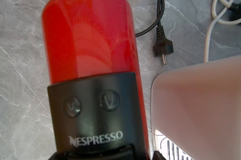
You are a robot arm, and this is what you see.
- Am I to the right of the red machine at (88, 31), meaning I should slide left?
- yes
